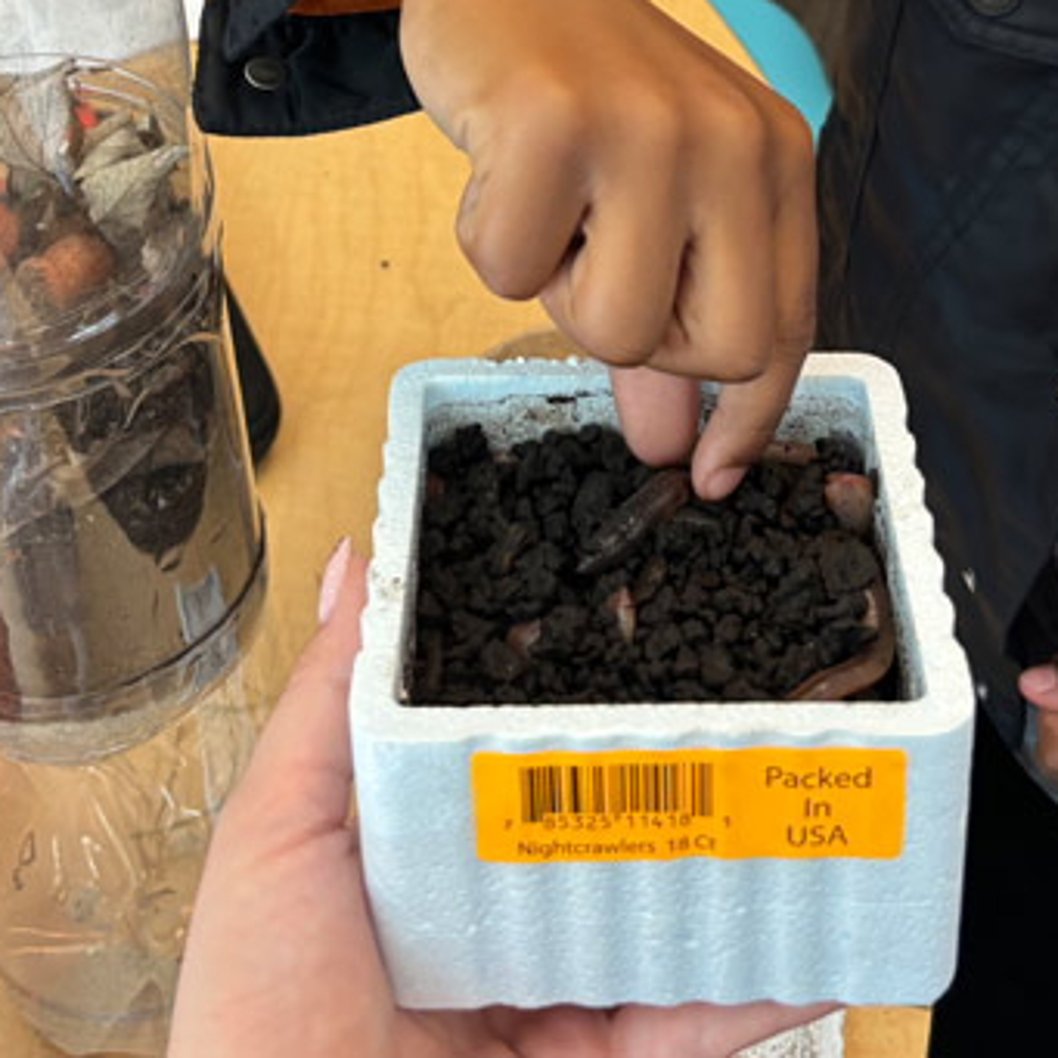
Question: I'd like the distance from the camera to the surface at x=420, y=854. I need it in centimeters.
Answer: 39.2

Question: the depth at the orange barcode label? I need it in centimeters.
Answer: 38.6

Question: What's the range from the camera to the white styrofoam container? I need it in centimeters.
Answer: 39.9

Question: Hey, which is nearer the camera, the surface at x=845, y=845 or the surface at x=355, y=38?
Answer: surface at x=845, y=845

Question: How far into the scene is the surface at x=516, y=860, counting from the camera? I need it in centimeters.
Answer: 39.0

